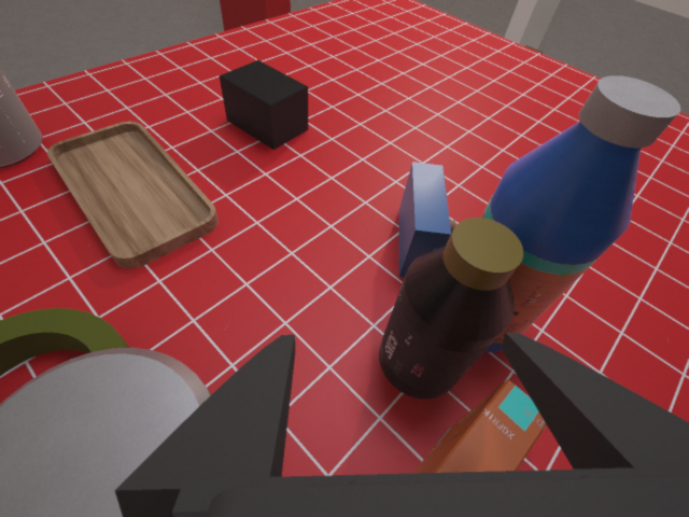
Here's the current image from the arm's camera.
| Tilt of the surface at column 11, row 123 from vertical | 0° |
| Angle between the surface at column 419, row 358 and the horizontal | 90° |
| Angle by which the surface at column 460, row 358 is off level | 90° |
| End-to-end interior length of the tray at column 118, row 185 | 15.4 centimeters |
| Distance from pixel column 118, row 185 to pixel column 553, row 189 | 32.4 centimeters |
